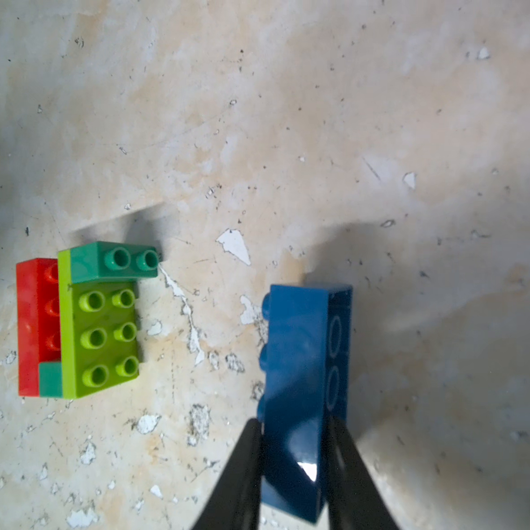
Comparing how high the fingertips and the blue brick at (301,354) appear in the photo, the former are lower.
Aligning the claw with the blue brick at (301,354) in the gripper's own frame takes 0.4 cm right and 2.7 cm up.
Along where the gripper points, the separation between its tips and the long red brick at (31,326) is 5.4 cm.
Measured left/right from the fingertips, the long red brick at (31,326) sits 12.5 cm left.
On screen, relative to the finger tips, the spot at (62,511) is lower.
